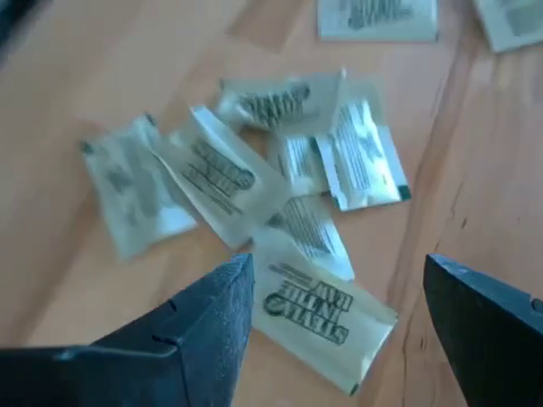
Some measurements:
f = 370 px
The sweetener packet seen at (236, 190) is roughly 34 millimeters across.
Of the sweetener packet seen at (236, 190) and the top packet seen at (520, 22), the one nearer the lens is the sweetener packet.
